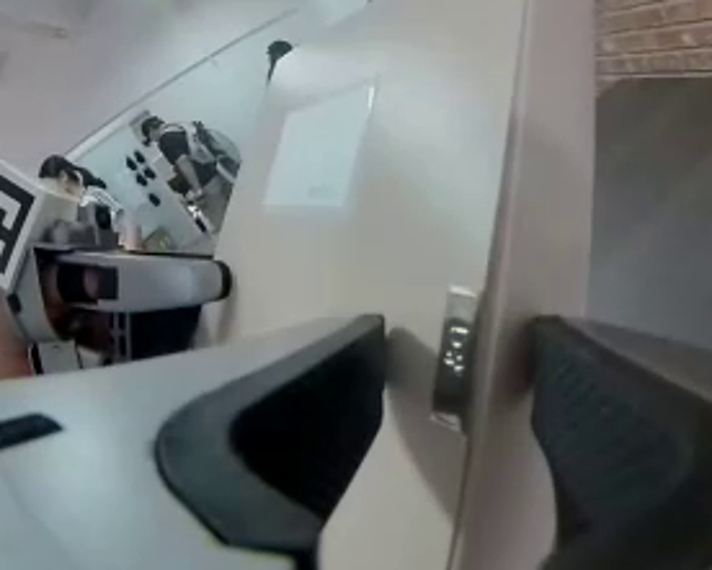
How much deeper does the point at x=132, y=58 sit in the image than the point at x=475, y=328 in inches?
Something like 152.6 in.
From this vantage point, how far off is the point at x=153, y=292 in inches?
It's roughly 9.2 in from the lens.
Please report the distance between the lens and the point at x=372, y=88. (Unit: inches)
About 5.3 in.
